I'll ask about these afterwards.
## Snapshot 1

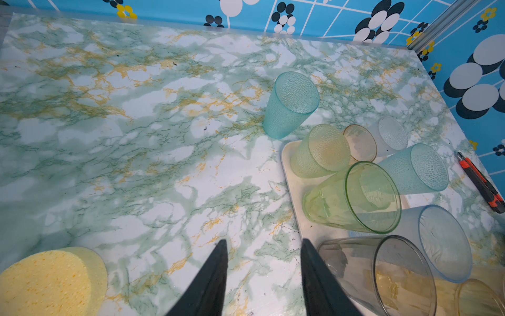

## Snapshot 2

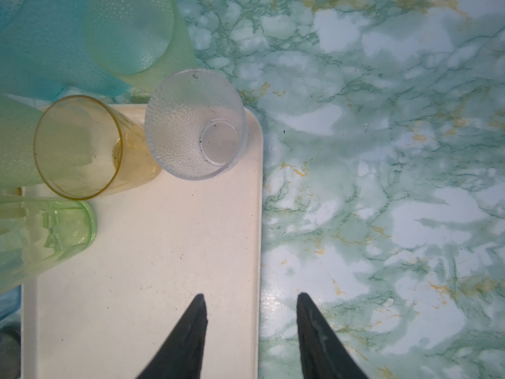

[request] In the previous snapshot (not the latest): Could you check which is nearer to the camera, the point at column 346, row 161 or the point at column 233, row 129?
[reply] the point at column 346, row 161
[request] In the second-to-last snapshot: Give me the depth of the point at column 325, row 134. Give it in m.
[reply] Estimated at 0.287 m.
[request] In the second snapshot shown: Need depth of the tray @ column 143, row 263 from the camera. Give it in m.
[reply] 0.238 m.
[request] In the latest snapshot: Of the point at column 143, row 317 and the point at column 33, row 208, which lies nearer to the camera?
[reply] the point at column 33, row 208
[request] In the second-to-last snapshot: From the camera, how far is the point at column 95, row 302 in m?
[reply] Its depth is about 0.213 m.
